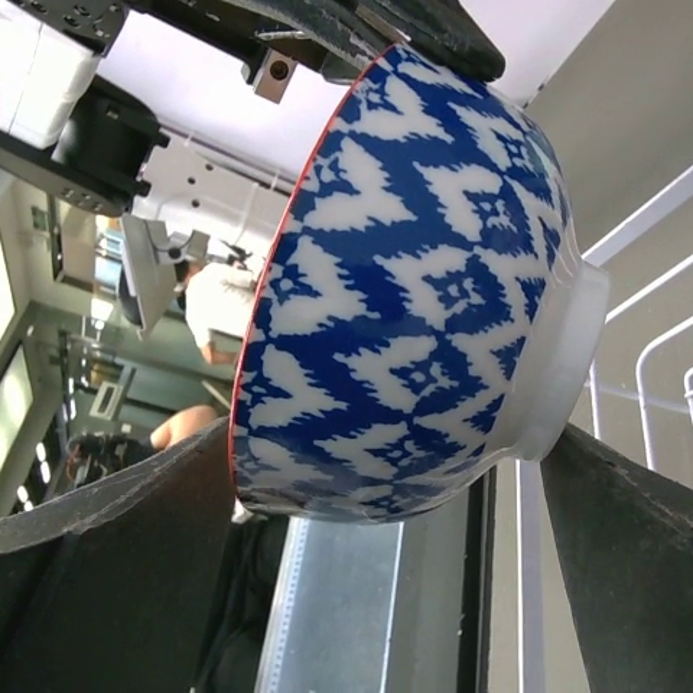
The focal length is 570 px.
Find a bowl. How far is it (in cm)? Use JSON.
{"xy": [425, 328], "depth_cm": 9.4}
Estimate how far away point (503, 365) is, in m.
0.10
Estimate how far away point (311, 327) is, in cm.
9.1
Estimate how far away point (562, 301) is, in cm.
11.2
